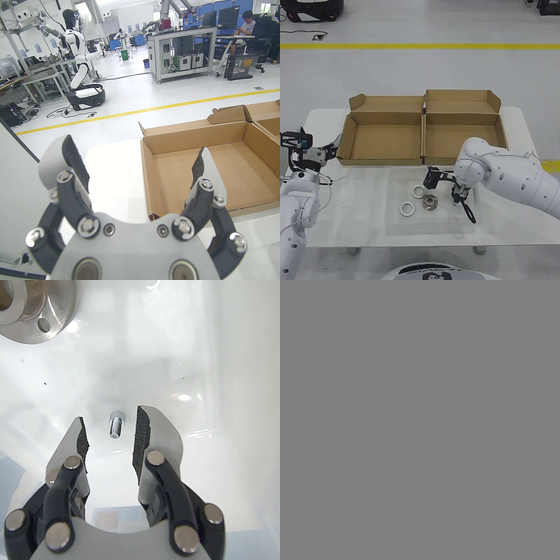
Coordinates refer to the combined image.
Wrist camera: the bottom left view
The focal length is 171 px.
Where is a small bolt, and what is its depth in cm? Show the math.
Location: (116, 425)
Edge pixels: (116, 410), (116, 438)
Size in pixels = 438 - 410 = 28 px
Real size ~ 2.3 cm
Depth = focal length * real size / size in pixels = 171 * 2.3 / 28 = 14.0 cm
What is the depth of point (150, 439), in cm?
9.7
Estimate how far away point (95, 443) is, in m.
0.166
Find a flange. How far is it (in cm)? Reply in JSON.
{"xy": [15, 290], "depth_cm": 6.4}
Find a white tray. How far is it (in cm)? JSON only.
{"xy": [225, 346], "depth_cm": 9.4}
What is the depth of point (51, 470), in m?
0.086
